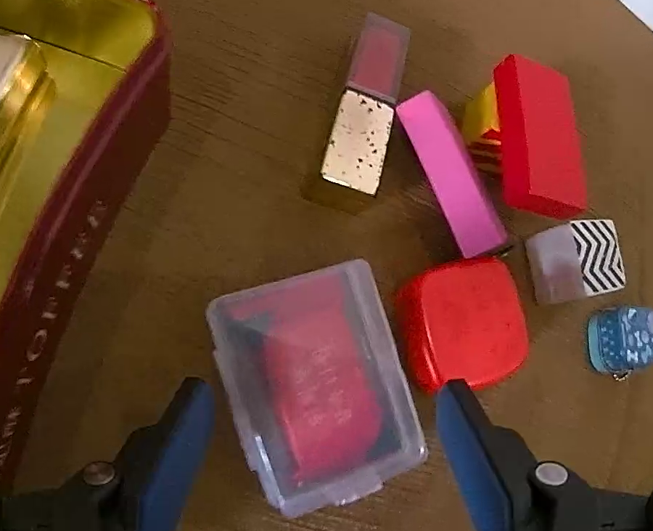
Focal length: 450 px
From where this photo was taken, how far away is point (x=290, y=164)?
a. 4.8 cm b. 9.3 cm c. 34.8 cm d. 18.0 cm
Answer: d. 18.0 cm
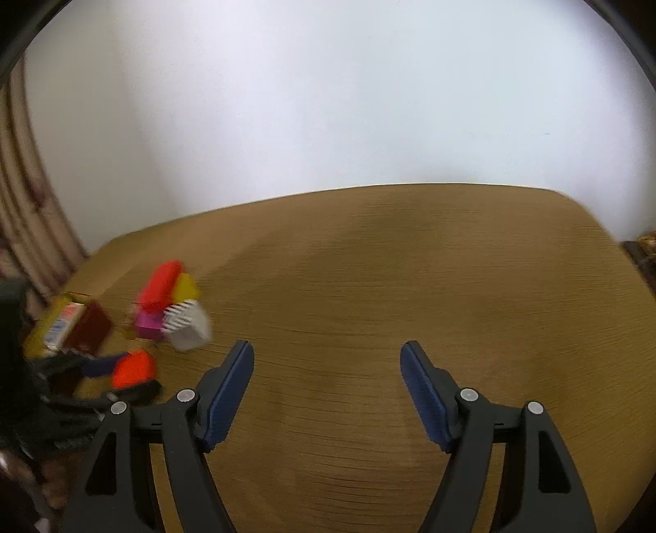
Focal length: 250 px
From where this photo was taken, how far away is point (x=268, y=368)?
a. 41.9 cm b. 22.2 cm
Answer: b. 22.2 cm
